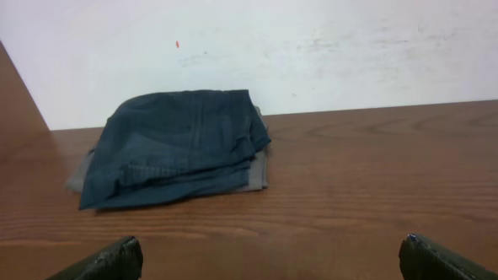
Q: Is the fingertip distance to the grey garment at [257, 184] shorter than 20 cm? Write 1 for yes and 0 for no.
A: 0
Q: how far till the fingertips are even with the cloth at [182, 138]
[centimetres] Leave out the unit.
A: 32.7
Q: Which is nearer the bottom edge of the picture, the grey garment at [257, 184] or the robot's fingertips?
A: the robot's fingertips
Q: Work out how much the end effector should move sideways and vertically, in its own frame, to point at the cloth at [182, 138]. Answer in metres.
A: left by 0.140 and down by 0.099
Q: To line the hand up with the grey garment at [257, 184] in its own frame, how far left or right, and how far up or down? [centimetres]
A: left by 1.9 and down by 13.8
